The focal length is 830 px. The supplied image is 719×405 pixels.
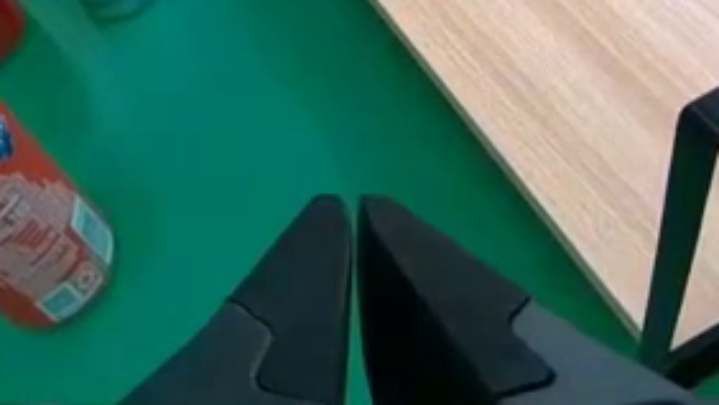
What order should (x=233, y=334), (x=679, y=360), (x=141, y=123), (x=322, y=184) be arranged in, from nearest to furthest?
(x=233, y=334) < (x=679, y=360) < (x=322, y=184) < (x=141, y=123)

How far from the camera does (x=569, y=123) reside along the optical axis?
1.103 ft

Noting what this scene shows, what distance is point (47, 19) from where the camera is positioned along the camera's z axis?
0.497m

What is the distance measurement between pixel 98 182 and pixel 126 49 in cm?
9.1

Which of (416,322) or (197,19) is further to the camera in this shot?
(197,19)

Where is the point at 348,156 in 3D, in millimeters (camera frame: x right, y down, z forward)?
(-6, -23, 401)

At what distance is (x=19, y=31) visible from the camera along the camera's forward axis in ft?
1.581

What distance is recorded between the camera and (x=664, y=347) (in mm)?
282

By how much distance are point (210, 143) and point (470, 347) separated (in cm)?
36.5

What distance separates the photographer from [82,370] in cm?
37.1

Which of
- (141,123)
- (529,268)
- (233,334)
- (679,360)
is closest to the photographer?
(233,334)

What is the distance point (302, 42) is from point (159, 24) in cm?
9.4

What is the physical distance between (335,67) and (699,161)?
0.269 m

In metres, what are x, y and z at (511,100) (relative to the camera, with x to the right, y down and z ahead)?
(0.062, -0.043, 0.347)

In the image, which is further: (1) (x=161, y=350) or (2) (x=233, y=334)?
(1) (x=161, y=350)

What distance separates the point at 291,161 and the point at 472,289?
329 mm

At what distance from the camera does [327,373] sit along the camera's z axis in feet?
0.212

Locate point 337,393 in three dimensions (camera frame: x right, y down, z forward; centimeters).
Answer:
(-0.2, 1.4, 6.3)

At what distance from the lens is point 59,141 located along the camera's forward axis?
0.444m

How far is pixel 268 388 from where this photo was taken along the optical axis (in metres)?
0.062

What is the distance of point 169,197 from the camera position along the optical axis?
41.0 cm

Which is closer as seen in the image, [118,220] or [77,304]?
[77,304]

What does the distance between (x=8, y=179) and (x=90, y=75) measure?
0.169 m
